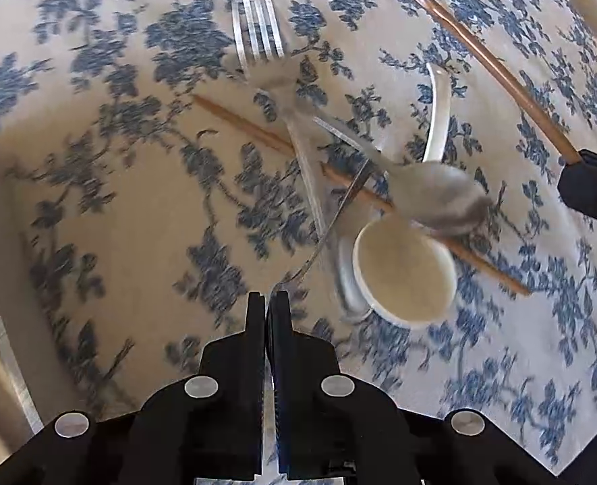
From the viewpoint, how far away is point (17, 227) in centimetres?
16.7

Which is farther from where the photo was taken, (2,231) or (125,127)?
(125,127)

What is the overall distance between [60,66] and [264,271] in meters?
0.165

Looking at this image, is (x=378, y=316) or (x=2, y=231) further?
(x=378, y=316)

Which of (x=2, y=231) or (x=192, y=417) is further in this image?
(x=2, y=231)

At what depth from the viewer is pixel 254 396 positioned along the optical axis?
0.084m

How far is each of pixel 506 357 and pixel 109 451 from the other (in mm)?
210

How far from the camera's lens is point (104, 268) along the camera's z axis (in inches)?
6.94

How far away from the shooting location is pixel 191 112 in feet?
0.671

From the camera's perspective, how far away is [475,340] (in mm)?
207

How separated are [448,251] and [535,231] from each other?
3.30 inches

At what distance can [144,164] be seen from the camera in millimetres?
192

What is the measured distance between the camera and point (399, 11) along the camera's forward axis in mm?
258

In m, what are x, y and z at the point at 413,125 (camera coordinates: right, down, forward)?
(0.069, -0.068, 0.233)

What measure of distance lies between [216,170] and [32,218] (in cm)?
9.7

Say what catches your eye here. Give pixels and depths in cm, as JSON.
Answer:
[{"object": "white ceramic spoon", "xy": [405, 278], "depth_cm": 18.4}, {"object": "brown chopstick", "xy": [475, 45], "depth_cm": 12.6}, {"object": "larger metal spoon", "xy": [444, 202], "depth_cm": 18.8}, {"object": "metal fork", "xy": [262, 33], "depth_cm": 22.6}]

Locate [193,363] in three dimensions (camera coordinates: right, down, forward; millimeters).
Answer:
(-46, 55, 176)

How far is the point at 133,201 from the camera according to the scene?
0.187 meters
